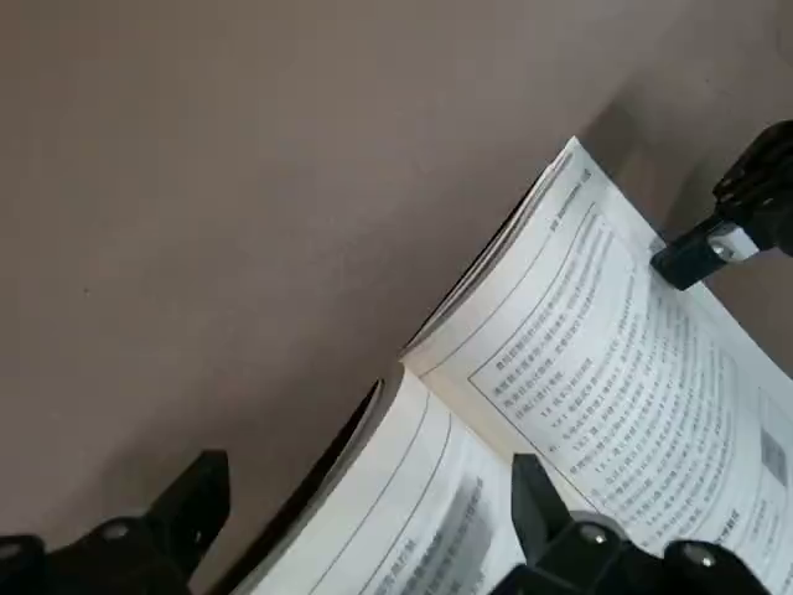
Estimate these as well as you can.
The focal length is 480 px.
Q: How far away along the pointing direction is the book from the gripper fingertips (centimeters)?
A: 4.7cm from the fingertips.
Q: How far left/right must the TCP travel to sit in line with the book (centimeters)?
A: Should be 7.5cm to the right.
